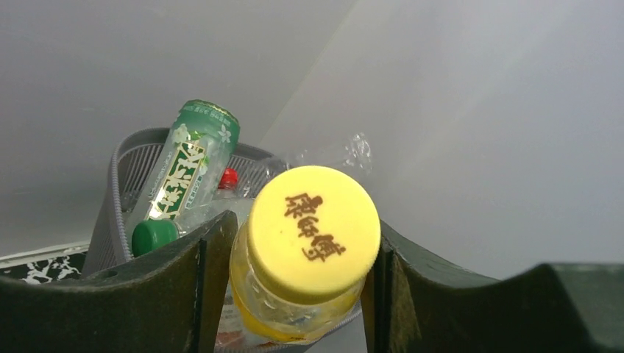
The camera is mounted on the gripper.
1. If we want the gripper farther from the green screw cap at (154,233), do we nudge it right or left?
Right
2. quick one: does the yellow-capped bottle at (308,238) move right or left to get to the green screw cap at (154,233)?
Left
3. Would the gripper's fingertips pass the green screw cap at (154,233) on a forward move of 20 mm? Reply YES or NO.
NO
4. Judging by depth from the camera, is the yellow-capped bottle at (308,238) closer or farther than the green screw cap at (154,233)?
Closer
